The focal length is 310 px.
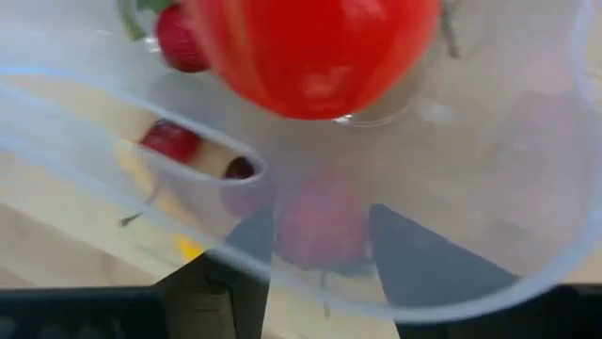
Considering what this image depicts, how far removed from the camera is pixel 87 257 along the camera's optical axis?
161mm

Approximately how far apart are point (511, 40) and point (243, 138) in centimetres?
9.8

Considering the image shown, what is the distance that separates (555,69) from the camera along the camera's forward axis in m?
0.095

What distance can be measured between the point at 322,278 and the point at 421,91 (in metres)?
0.084

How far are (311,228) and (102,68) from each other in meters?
0.113

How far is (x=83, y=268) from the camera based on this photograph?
164 mm

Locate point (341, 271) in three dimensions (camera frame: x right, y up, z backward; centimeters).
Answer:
(1.8, -4.3, -12.8)

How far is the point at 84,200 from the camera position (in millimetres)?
152

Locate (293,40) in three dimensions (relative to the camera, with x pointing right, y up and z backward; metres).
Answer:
(-0.001, 0.026, -0.063)

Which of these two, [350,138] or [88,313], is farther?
[350,138]

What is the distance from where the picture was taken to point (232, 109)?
0.122 meters

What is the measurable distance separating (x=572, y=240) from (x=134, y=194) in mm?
177

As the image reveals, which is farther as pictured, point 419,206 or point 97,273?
point 97,273

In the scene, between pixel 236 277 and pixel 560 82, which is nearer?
pixel 236 277

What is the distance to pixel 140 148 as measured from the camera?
13.7 cm

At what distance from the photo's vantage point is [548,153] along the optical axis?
10.1 centimetres

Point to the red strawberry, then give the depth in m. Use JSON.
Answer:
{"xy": [319, 221], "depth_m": 0.125}

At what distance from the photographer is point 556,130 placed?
0.099m
